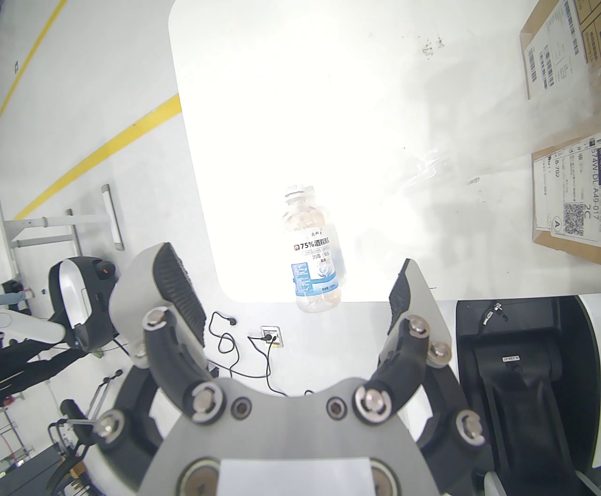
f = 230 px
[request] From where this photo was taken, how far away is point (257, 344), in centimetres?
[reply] About 120.1 cm from the camera.
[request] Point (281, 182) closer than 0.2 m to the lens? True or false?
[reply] false
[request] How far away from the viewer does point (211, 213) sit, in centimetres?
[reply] The depth is 43.0 cm.
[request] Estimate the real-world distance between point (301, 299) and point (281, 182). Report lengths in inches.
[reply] roughly 7.3 in
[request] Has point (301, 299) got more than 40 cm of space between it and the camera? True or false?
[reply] false
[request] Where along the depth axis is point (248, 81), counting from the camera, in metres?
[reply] Roughly 0.350 m.
